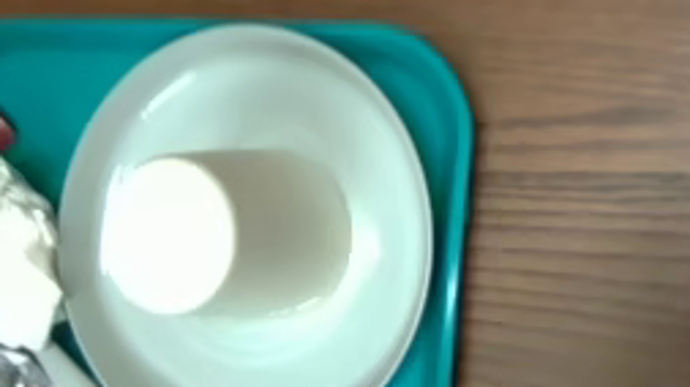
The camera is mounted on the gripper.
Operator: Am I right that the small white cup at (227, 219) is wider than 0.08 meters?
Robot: No
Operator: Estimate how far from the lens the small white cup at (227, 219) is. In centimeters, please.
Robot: 30.8 centimeters
